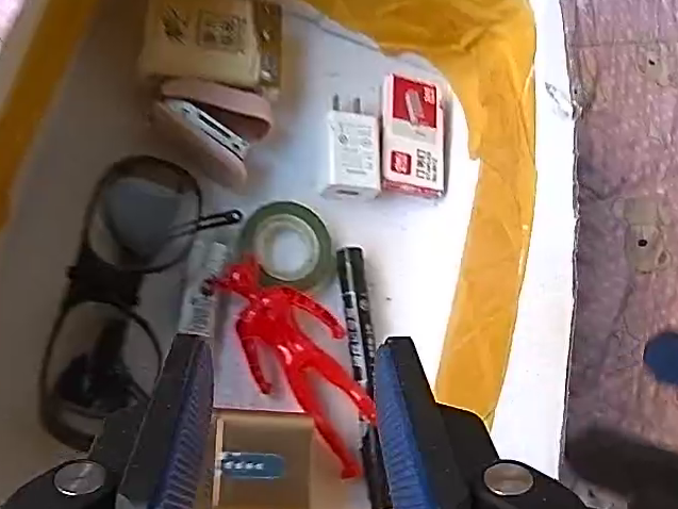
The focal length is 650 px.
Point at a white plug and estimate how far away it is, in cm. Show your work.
Pixel: (352, 157)
Edge pixels: (351, 197), (355, 111)
Span in pixels = √((355 - 351)² + (197 - 111)²) = 86 px
Physical span ≈ 4.8 cm
Distance = focal length · physical span / span in pixels = 650 · 4.8 / 86 = 36.3 cm
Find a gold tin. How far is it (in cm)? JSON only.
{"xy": [260, 476], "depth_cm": 24.8}
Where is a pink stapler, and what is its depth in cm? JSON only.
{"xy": [212, 125], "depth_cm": 33.1}
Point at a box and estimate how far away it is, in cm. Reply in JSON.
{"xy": [547, 210], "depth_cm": 26.5}
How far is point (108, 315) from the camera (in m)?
0.294
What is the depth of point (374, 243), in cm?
35.8
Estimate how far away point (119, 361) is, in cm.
29.0
